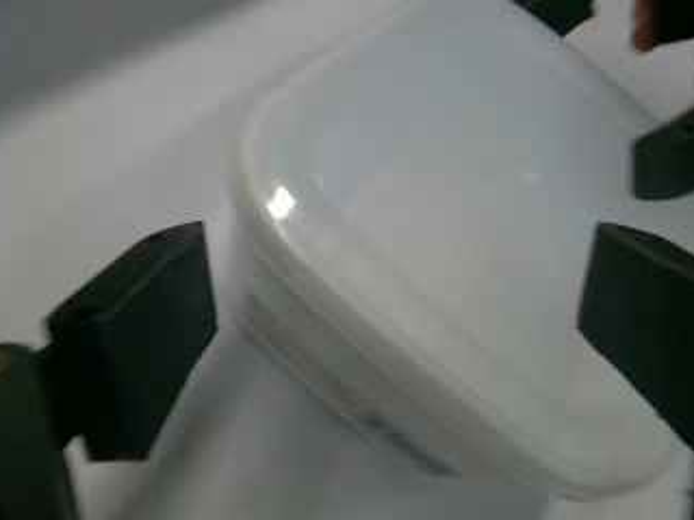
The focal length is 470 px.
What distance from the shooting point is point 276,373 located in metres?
0.14

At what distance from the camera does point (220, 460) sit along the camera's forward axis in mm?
126

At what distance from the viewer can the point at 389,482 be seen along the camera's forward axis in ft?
0.45

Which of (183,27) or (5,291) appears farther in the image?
(183,27)

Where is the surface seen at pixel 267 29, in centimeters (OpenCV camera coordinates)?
(-3.4, -9.9, 20.3)

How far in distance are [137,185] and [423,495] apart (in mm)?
130

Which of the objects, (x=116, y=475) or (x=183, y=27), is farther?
(x=183, y=27)

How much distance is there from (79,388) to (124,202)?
0.09 m

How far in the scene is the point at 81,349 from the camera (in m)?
0.07

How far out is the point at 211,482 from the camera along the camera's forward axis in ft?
0.40

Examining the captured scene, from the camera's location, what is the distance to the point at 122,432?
0.255 feet

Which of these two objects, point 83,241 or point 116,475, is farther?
point 83,241

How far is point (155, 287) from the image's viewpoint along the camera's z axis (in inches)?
3.34

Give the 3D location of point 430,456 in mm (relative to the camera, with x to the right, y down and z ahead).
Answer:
(25, 59, 140)

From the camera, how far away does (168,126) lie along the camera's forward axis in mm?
166

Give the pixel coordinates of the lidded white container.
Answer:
(450, 261)

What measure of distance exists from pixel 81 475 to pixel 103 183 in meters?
0.09
